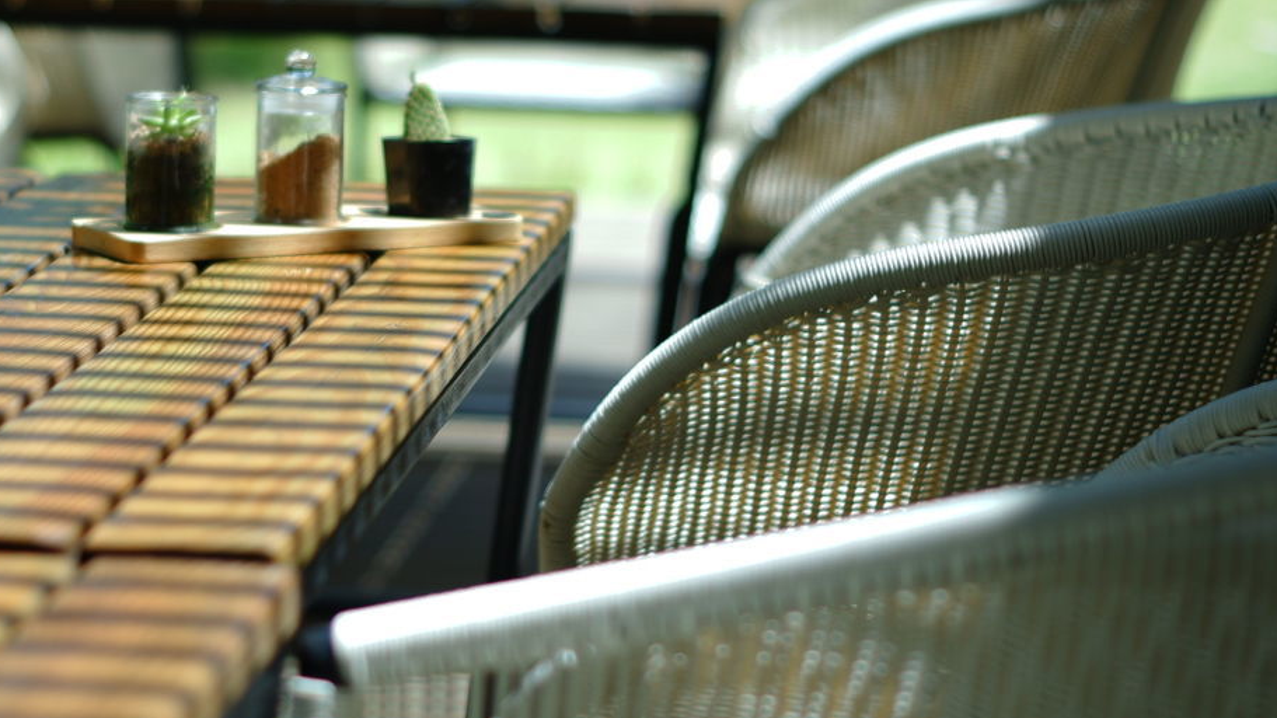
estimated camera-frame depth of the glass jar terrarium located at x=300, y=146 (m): 2.22
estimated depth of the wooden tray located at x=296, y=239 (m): 2.19
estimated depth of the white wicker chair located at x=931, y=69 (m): 2.82
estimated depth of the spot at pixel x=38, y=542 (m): 1.75
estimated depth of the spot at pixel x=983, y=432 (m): 2.13
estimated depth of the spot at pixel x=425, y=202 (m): 2.25
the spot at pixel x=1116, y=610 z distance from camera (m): 1.74
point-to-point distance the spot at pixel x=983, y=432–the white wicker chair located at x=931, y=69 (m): 0.76
